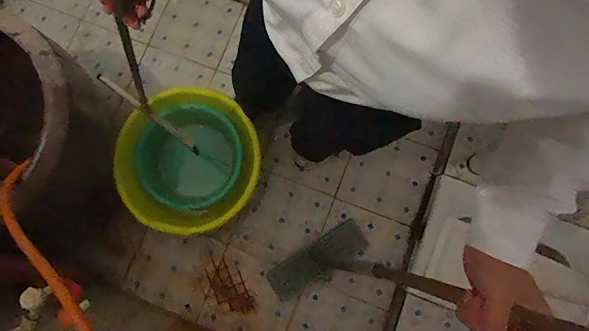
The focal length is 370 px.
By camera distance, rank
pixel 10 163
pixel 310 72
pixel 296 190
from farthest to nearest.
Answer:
pixel 296 190 > pixel 10 163 > pixel 310 72

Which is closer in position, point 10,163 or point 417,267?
point 10,163

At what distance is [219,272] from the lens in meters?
1.281

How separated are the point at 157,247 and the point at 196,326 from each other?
31.7cm

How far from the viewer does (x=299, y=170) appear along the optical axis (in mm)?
1317

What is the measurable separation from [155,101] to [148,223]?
0.399 metres

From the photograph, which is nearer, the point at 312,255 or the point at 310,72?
the point at 310,72

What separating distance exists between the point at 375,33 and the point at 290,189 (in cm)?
109.7

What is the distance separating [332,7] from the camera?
0.764 ft

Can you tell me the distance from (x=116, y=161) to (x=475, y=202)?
44.48 inches

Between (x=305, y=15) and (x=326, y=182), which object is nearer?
(x=305, y=15)

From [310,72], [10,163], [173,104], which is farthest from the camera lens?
[173,104]

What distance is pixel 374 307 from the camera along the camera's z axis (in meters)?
1.283

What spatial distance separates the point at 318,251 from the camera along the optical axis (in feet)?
4.247

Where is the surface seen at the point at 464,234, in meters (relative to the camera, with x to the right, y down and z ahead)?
(0.542, 0.220, 1.243)

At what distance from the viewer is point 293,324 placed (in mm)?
1280

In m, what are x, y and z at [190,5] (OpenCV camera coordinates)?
(-0.412, -0.628, 1.403)

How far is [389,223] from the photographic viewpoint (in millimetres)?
1301

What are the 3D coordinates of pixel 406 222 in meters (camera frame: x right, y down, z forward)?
(0.376, 0.193, 1.295)

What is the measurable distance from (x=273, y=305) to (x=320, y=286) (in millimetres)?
177

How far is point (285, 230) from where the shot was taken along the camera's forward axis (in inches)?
51.82

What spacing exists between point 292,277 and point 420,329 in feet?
1.412

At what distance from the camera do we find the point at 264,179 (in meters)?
1.325
